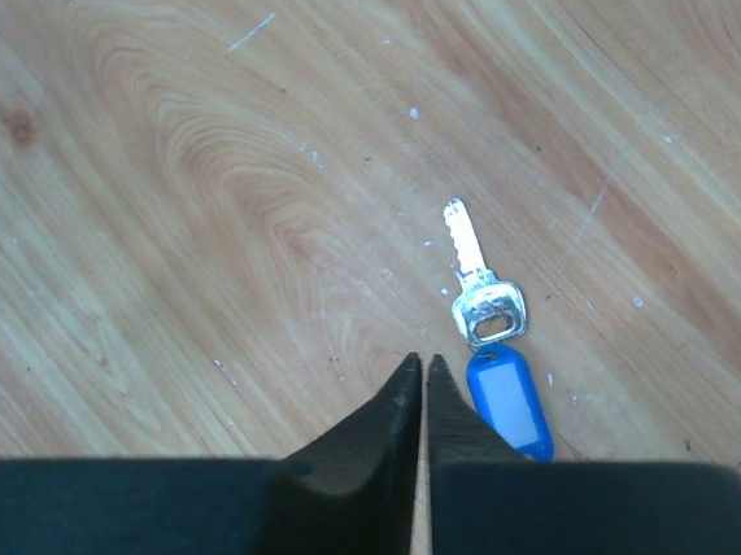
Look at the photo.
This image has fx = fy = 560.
(1) Which direction, right or left, takes the gripper farther from the blue tag?
1. left
2. right
Solution: 1
(2) Straight-line distance from the fingertips of the gripper to the small blue-headed key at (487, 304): at most 7 centimeters?
1. Yes
2. No
Solution: 1
(3) If the camera-carrying gripper advances 5 centimeters, do the fingertips stop short of the point even with the blue tag?
1. Yes
2. No
Solution: 2
